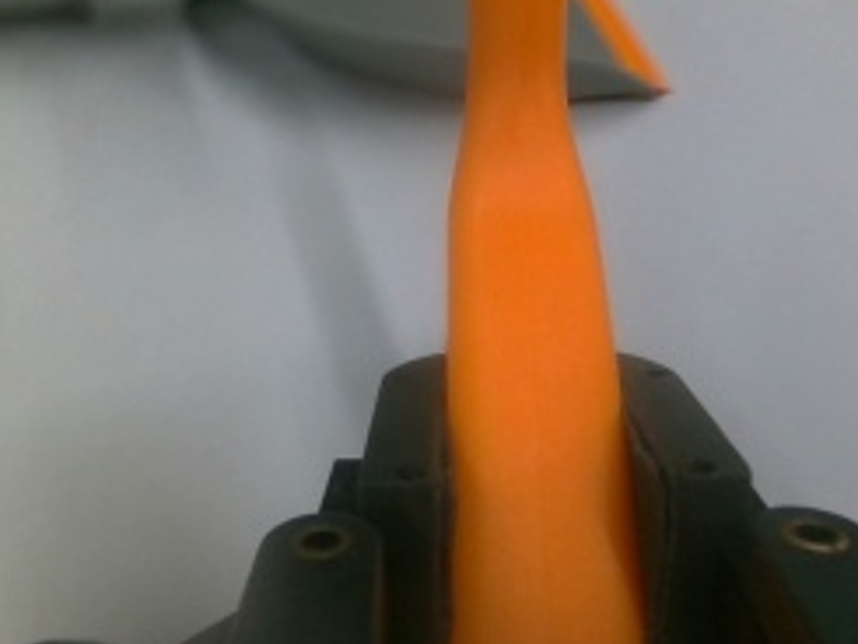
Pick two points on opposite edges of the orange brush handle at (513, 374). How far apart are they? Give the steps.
True size ≈ 2.0 cm
Endpoints: (450, 374), (614, 374)
Size in the image = 614 - 450 = 164 px
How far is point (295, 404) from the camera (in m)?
0.193
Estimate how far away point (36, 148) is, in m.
0.238
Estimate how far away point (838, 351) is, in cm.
20.9
